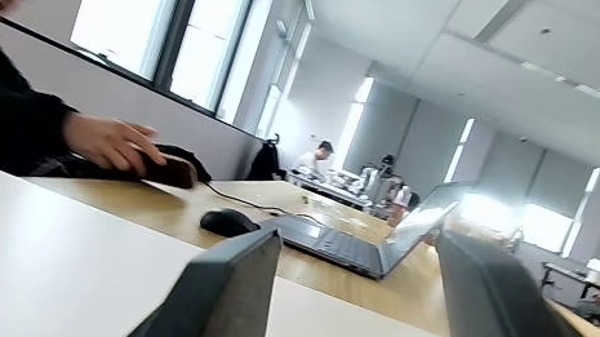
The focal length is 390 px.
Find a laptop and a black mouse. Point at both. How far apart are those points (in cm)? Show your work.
Laptop: pixel (327, 248), depth ≈ 59.6 cm
Black mouse: pixel (226, 222), depth ≈ 48.3 cm
Gap in the image plane ≈ 12.7 cm
Depth gap = 59.6 - 48.3 = 11.3 cm
Total distance = √(gap in the image plane² + depth gap²) = √(12.7² + 11.3²) = 17.0 cm
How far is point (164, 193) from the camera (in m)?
0.572
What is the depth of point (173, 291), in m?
0.066
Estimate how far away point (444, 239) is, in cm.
9.1
